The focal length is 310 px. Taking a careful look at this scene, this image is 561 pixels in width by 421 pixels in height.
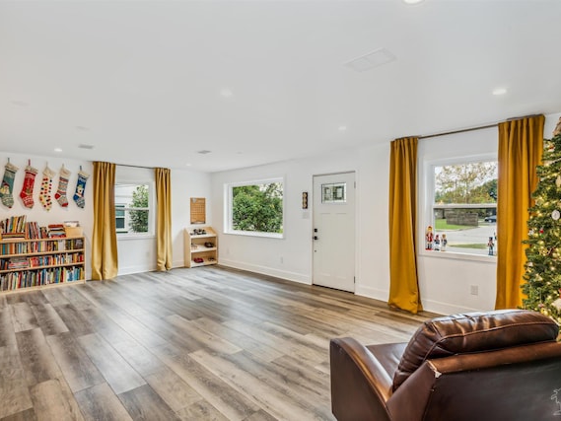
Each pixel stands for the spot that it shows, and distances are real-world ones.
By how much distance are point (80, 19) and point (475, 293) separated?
4477 mm

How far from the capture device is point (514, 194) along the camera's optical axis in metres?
3.33

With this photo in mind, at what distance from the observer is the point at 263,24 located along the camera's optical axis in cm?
174

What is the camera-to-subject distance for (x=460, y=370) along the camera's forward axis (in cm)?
107

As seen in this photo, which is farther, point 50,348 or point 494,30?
point 50,348

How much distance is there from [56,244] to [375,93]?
5.97 meters

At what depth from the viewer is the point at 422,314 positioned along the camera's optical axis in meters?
4.07

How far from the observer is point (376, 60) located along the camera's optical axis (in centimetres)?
212

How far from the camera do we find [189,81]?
8.20 ft

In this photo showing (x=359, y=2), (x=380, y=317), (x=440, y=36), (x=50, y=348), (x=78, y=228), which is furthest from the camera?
(x=78, y=228)

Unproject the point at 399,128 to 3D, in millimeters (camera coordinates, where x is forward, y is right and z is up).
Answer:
(3849, 1480, 1013)

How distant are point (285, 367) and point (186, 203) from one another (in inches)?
222

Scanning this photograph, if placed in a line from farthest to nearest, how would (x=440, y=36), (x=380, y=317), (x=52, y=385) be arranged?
(x=380, y=317) > (x=52, y=385) > (x=440, y=36)

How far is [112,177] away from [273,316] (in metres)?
4.54

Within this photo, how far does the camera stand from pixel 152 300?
15.8 feet

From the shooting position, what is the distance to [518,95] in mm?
2699

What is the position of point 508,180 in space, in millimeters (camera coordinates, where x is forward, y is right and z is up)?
(3371, 2501, 324)

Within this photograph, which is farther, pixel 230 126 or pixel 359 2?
pixel 230 126

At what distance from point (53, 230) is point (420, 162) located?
6256 mm

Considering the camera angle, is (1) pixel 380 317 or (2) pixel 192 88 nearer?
(2) pixel 192 88

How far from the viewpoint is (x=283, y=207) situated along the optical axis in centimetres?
625

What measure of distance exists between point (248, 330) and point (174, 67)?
2.74 m

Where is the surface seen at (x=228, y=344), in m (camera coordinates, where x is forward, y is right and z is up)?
(3.22, -0.53, -1.37)
